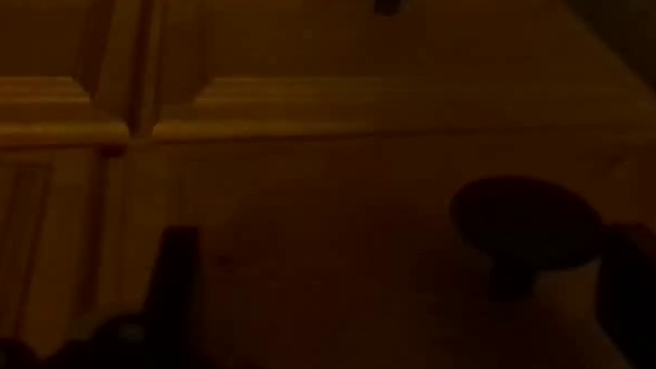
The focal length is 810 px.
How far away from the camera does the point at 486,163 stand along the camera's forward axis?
0.237 m

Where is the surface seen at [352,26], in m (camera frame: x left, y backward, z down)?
(-0.009, -0.309, -0.060)

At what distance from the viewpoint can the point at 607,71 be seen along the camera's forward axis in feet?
0.969

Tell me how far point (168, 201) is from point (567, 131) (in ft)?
0.415

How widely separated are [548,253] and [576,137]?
93 mm

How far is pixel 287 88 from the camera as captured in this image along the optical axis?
0.865 feet

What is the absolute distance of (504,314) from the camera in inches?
7.30

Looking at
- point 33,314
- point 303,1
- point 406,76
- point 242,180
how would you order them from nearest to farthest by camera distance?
point 33,314, point 242,180, point 406,76, point 303,1

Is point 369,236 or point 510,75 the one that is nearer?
point 369,236

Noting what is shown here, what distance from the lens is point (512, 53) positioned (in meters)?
0.301

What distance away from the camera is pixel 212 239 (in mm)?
198

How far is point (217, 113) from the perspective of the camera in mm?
247

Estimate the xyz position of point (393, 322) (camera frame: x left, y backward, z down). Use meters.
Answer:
(-0.014, -0.180, 0.030)

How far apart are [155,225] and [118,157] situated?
3.5 centimetres

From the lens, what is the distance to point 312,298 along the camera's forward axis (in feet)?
0.602

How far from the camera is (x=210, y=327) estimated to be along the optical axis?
0.173 m

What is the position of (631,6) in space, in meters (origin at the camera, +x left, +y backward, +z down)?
(-0.318, -0.879, -0.190)

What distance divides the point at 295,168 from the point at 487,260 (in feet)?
0.195

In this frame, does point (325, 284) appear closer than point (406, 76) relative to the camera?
Yes

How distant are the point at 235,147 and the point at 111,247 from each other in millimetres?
55

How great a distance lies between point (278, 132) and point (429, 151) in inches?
1.77

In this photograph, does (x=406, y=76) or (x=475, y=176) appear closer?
(x=475, y=176)

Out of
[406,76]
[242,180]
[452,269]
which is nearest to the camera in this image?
[452,269]
